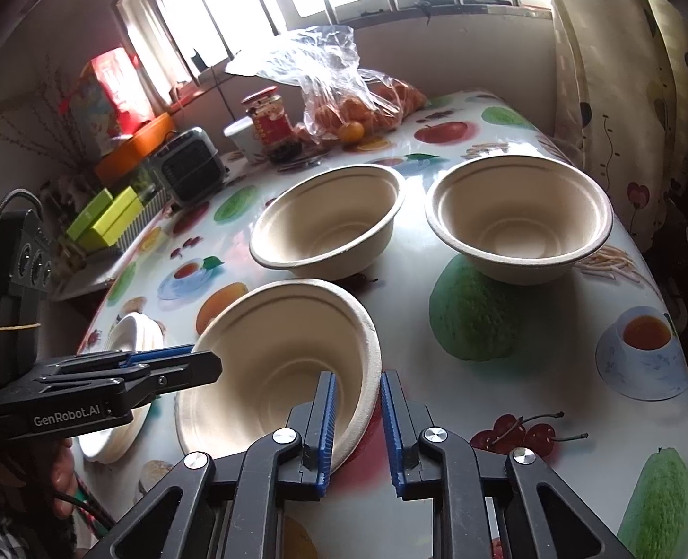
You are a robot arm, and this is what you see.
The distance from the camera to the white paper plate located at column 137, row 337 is 22.3 cm.
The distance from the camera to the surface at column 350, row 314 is 15.3 cm.
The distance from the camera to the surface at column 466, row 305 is 18.3 cm.
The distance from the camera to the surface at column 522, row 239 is 19.4 cm.
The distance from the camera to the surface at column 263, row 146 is 50.1 cm.
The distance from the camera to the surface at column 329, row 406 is 9.3 cm.
